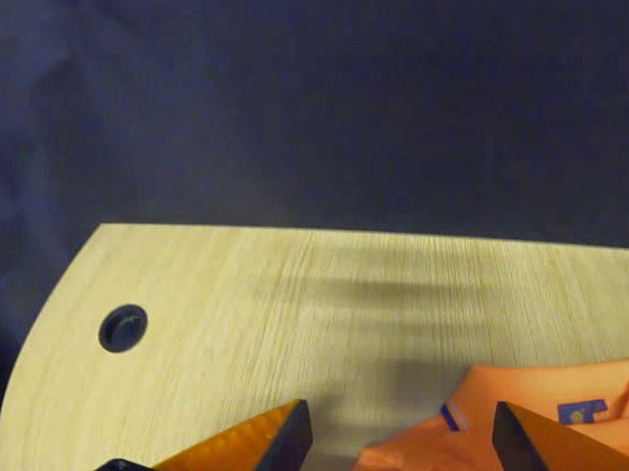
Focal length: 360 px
Between the spot at pixel <202, 326> and the wooden bench at <227, 325>, the distance is 2.3 centimetres.
Comparing how far the spot at pixel <570, 238> and the spot at pixel <612, 140> are from the camera, the farther is the spot at pixel <570, 238>.
The wooden bench at <227, 325> has a depth from the camera of 27.2 centimetres.
The spot at pixel <337, 239> has a depth from the camera of 32.6 centimetres.
The photo places the spot at pixel <202, 326> at a depth of 27.4 centimetres.
